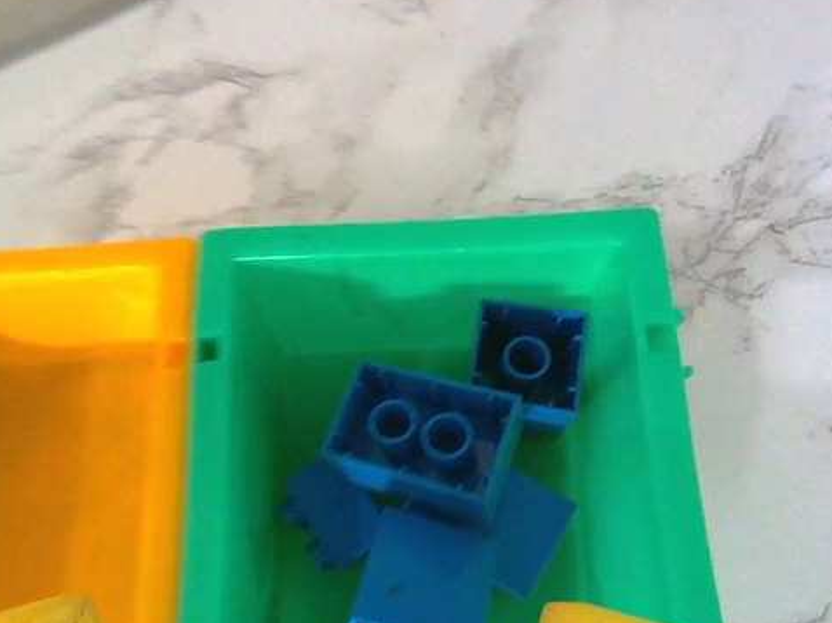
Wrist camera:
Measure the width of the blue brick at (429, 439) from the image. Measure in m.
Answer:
I'd say 0.03 metres.
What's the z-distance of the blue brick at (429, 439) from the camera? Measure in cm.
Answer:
Its depth is about 19 centimetres.
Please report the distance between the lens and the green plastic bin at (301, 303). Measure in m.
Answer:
Somewhere near 0.21 metres.
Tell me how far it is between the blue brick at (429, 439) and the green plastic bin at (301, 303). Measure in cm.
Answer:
It comes to 6 centimetres.
